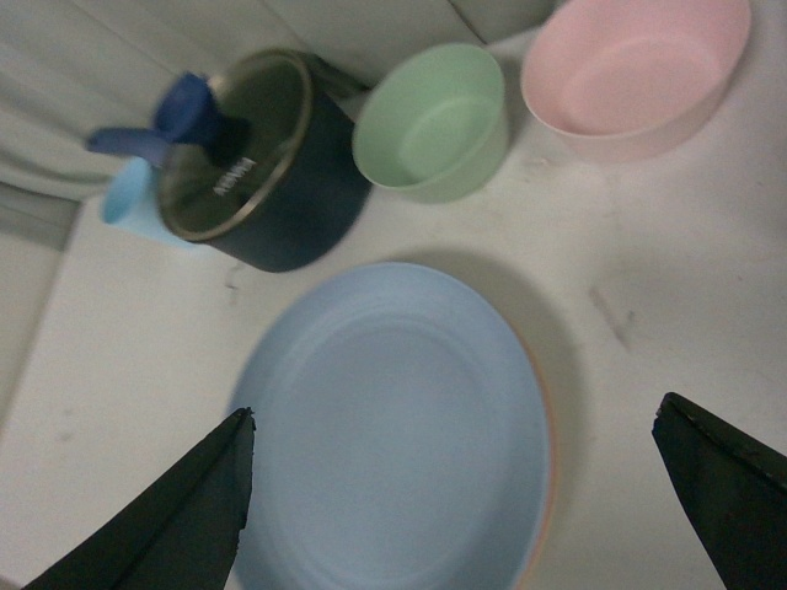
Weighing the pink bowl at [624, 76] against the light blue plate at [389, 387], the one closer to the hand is the light blue plate.
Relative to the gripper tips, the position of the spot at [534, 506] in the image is lower.
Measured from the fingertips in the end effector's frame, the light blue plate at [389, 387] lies 1.2 cm to the left, 14.3 cm down and 17.6 cm forward.
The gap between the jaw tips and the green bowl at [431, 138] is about 32.2 cm.
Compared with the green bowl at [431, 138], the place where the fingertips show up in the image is lower.
